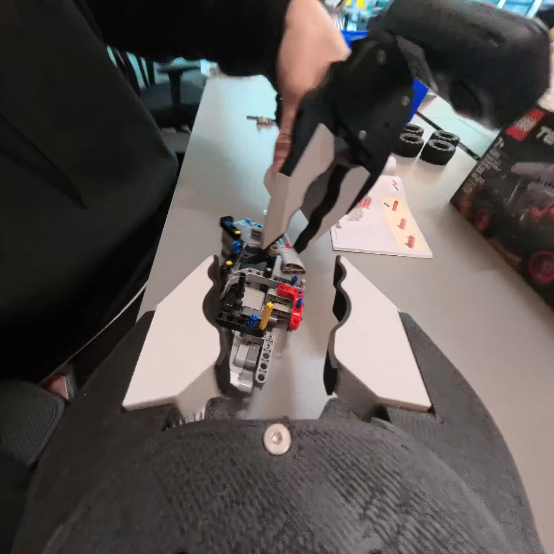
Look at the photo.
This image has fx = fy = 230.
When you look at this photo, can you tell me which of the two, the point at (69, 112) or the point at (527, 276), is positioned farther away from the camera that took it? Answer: the point at (527, 276)
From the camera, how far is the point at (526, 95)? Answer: 10.6 cm
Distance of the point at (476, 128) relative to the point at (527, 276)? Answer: 55.2 cm
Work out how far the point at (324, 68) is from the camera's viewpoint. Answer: 17.1 cm
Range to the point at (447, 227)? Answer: 33.5 cm
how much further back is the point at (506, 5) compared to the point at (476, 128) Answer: 283.8 cm
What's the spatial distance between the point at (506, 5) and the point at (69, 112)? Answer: 617.9 cm
